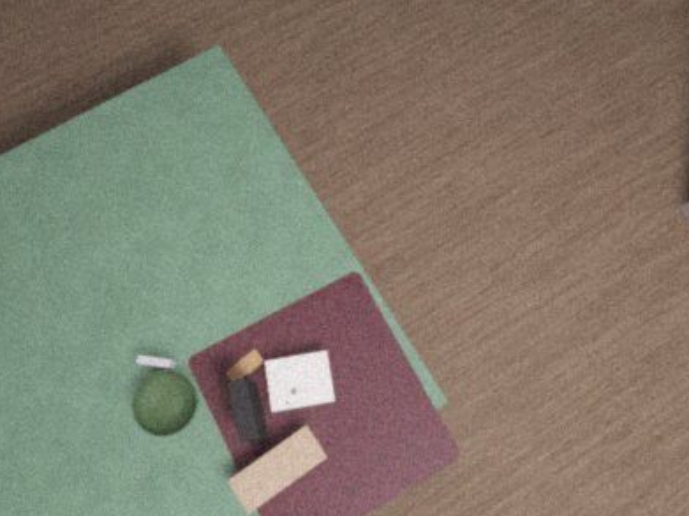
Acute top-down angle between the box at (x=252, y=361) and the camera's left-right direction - 39 deg
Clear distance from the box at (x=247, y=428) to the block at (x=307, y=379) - 1.9 cm
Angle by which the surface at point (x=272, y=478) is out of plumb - 90 deg
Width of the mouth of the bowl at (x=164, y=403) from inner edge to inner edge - 11.3 cm
